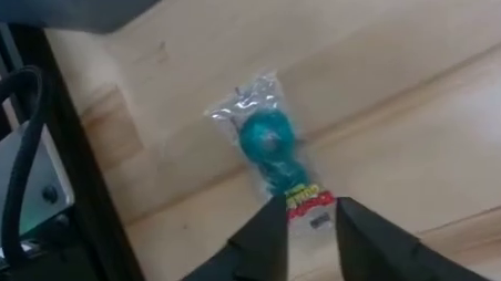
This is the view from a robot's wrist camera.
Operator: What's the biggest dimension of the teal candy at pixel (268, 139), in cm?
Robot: I'd put the teal candy at pixel (268, 139) at 3.7 cm.
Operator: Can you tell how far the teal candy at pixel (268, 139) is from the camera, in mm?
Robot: Depth: 156 mm.
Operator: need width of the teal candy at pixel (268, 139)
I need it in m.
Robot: About 0.022 m.
